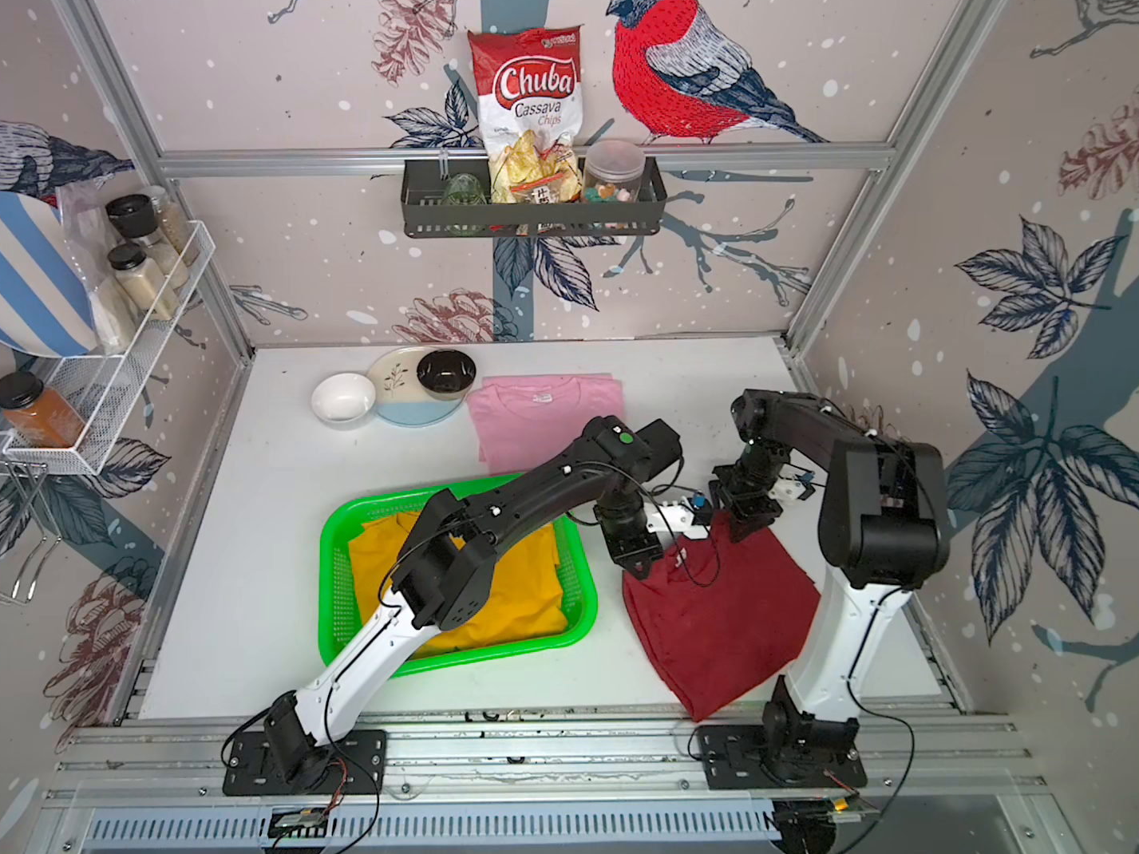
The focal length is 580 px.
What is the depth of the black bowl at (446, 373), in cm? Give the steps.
Endpoints: (415, 373), (477, 373)
Real size ≈ 11.9 cm
Apparent size = 477 − 415 = 62 px
Distance from the camera = focal length × real size ÷ apparent size = 580 × 11.9 ÷ 62 = 111.3 cm
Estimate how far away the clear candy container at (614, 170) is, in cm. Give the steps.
Endpoints: (614, 139), (614, 202)
Real size ≈ 9.1 cm
Apparent size = 202 − 139 = 63 px
Distance from the camera = focal length × real size ÷ apparent size = 580 × 9.1 ÷ 63 = 83.8 cm
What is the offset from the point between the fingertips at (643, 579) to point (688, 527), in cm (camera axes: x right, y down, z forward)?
4.4, -8.8, -6.1
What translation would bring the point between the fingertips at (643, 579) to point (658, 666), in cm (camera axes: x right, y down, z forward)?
1.5, 11.5, -2.3
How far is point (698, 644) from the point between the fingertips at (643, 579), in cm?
12.0
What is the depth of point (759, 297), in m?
1.24
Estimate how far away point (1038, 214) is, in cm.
72.0
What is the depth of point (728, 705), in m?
0.80
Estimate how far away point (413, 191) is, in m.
0.96
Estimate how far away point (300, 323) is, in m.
1.24
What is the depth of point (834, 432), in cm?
62.8
